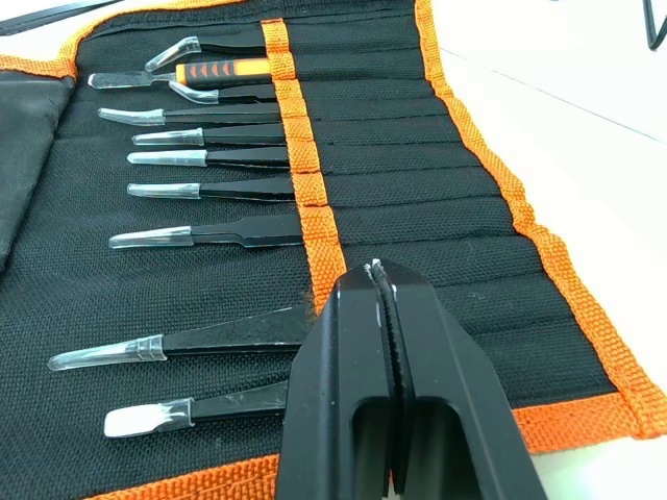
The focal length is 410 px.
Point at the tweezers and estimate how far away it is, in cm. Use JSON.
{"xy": [267, 229], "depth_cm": 12.2}
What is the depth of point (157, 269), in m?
0.116
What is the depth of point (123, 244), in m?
0.120
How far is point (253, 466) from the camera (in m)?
0.086
